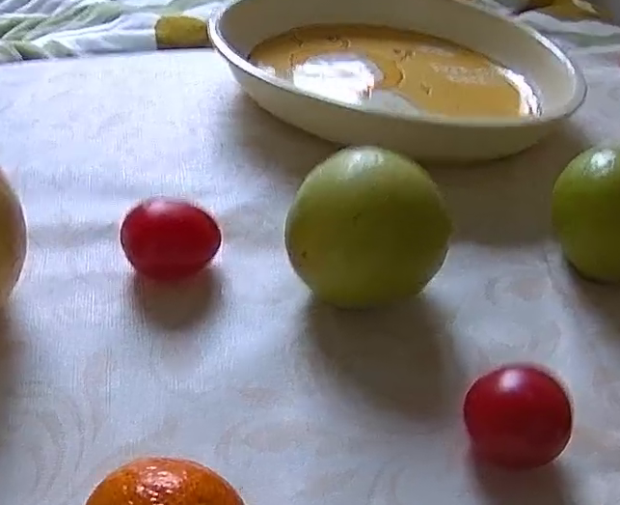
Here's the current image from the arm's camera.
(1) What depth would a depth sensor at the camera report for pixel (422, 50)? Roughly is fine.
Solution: approx. 17 inches
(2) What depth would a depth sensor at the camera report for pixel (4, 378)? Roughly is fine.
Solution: approx. 8 inches
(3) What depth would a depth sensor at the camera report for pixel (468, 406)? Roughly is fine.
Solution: approx. 8 inches
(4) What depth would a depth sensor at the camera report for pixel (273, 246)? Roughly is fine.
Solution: approx. 11 inches
